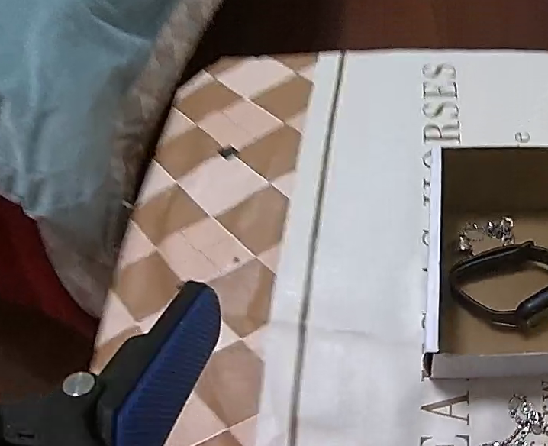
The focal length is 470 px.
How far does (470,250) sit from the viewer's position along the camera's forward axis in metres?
0.284

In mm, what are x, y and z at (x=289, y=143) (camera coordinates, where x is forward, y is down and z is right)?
(371, -62, 12)

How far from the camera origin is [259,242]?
33.3 centimetres

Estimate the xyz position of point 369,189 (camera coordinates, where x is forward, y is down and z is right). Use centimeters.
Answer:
(33.0, -2.4, 6.8)

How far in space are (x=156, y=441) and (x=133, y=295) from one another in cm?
26.7

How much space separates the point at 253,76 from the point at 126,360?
371mm

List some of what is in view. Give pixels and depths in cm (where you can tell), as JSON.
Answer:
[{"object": "blue duvet", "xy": [12, 1], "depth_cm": 35.0}, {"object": "black watch band", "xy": [508, 292]}, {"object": "thin silver chain", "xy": [522, 429]}, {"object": "white lettered runner", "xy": [363, 245], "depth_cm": 31.1}]

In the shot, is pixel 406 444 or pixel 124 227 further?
pixel 124 227

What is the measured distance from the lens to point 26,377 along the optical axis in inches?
33.86

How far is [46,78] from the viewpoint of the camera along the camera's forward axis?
1.132 feet

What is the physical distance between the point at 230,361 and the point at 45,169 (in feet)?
0.689

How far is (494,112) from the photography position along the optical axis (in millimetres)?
334

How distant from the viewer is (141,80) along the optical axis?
48.1cm

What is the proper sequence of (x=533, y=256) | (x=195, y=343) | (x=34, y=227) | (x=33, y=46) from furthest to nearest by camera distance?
1. (x=34, y=227)
2. (x=33, y=46)
3. (x=533, y=256)
4. (x=195, y=343)

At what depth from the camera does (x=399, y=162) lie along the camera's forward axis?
1.100 ft

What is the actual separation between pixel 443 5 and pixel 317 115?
0.929 m

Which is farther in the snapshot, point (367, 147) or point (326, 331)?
point (367, 147)

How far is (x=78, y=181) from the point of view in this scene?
0.369m
